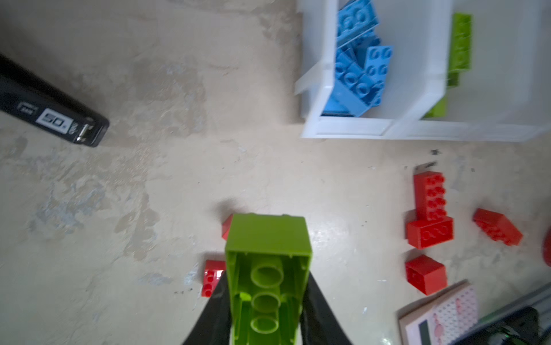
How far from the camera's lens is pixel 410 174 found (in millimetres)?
291

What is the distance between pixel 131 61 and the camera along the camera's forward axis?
0.674 feet

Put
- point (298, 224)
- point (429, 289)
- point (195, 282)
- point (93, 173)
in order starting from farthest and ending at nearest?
point (429, 289), point (195, 282), point (93, 173), point (298, 224)

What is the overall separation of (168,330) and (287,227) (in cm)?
26.5

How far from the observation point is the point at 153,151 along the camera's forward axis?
0.218 metres

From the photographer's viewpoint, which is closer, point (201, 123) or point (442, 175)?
point (201, 123)

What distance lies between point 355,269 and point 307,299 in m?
0.263

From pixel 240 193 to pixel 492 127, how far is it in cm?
33.9

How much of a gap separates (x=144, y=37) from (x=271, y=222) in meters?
0.236

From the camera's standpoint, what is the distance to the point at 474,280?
0.341 metres

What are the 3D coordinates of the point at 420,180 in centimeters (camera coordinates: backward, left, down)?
(-28.3, -23.0, 1.9)

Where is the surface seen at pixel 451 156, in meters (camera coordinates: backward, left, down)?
(-0.305, -0.296, -0.015)

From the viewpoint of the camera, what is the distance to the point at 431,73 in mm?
189

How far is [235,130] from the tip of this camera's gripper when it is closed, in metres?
0.170

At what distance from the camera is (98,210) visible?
0.696ft

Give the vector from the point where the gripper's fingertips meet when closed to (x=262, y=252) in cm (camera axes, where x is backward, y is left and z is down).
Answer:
(2.4, 0.0, -2.2)

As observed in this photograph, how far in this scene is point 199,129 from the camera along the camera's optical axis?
22.5cm

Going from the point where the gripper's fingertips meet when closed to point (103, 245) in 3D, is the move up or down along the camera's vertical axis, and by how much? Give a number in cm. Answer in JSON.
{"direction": "down", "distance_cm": 3.1}

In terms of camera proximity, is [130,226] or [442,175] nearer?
[130,226]

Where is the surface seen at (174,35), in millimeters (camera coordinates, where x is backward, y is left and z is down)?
(-211, 99, -134)

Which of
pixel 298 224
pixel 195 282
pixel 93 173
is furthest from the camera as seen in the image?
pixel 195 282

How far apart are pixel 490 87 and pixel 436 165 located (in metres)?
0.111

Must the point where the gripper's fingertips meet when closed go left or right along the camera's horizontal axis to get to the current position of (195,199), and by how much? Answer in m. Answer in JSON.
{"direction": "left", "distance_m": 0.082}

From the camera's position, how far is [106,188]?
0.212 metres

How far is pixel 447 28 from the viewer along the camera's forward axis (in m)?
0.189

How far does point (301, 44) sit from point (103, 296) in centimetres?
36.4

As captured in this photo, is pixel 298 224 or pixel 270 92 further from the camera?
pixel 270 92
